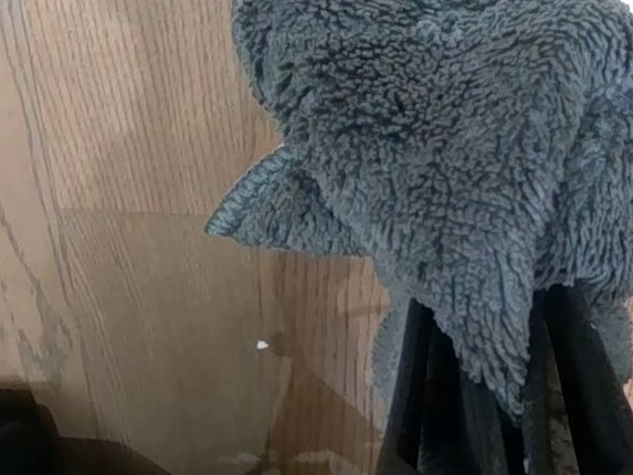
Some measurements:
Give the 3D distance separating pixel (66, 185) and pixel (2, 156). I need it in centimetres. ~4.2 centimetres
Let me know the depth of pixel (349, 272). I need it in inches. ~19.1 inches
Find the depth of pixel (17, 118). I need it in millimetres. ~483 millimetres
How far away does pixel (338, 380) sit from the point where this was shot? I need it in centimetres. ~51.6 centimetres
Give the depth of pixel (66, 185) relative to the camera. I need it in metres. ~0.494 metres
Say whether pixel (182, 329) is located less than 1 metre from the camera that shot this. Yep
